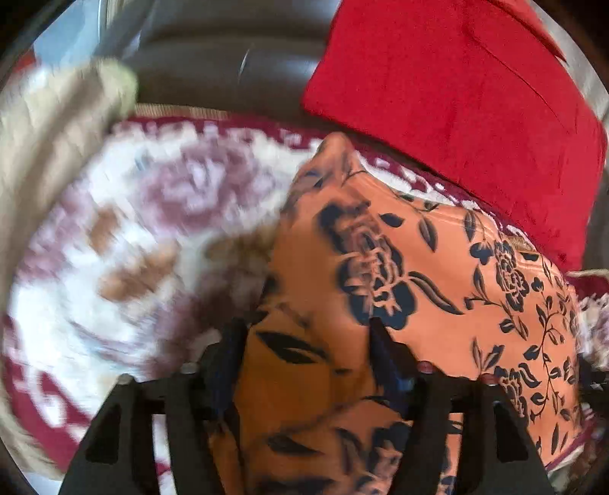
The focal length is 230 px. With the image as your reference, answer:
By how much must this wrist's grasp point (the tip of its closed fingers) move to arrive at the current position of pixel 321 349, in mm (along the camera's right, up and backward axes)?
(7, -3, 35)

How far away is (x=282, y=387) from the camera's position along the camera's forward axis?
0.282 ft

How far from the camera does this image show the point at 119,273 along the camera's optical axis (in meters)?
0.121

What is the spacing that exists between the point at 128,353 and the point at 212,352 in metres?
0.072

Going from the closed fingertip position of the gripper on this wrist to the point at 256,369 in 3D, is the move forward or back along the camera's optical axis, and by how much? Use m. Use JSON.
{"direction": "back", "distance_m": 0.040}

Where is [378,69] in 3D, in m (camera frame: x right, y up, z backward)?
(0.110, 0.284, -0.249)

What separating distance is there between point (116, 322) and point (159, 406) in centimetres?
7.8

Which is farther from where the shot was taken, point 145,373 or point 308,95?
point 308,95

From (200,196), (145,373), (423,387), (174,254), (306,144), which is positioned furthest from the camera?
(306,144)

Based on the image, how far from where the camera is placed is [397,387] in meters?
0.071

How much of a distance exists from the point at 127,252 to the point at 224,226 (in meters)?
0.075

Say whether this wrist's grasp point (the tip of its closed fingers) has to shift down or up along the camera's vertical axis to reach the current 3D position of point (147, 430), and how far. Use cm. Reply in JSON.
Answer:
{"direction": "down", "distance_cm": 2.5}

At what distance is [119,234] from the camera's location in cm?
13.5

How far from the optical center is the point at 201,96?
27.2cm

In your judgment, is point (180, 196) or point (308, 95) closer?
point (180, 196)

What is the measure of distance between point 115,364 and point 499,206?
54.3 centimetres

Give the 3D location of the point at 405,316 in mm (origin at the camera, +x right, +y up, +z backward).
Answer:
(58, -32, -123)

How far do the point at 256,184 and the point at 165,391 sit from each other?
0.541 feet

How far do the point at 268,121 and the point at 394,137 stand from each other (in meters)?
0.181

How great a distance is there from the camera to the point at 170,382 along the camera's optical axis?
6.5 cm

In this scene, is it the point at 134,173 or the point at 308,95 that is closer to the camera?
the point at 134,173

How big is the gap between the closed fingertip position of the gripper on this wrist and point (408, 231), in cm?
9.4

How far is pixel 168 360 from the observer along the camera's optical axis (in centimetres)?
10.5

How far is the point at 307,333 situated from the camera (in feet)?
0.323

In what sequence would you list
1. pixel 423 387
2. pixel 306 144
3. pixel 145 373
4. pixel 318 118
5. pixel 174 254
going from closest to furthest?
1. pixel 423 387
2. pixel 145 373
3. pixel 174 254
4. pixel 306 144
5. pixel 318 118

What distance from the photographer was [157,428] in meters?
0.082

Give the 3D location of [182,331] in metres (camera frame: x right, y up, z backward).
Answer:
(-0.069, -0.040, -0.115)
